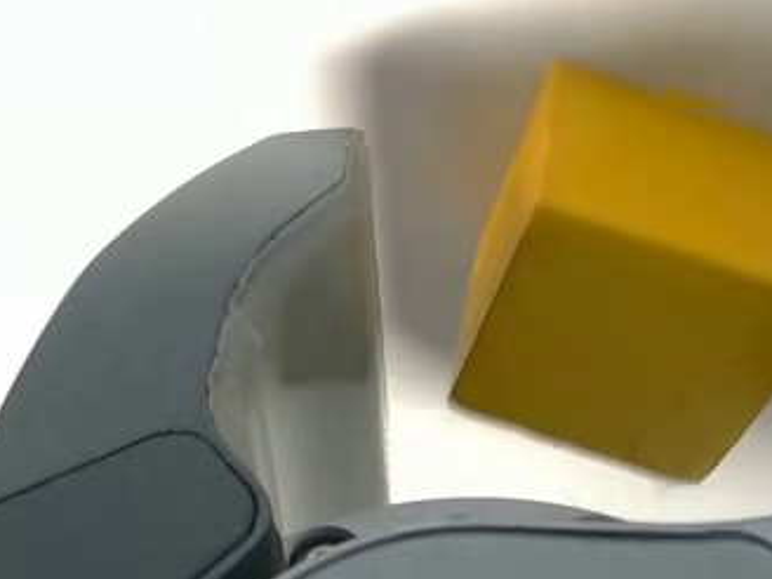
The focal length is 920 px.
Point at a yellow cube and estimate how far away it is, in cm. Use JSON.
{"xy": [655, 281], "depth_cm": 11.7}
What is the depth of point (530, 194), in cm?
12.2
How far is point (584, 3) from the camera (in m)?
0.139
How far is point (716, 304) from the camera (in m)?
0.118
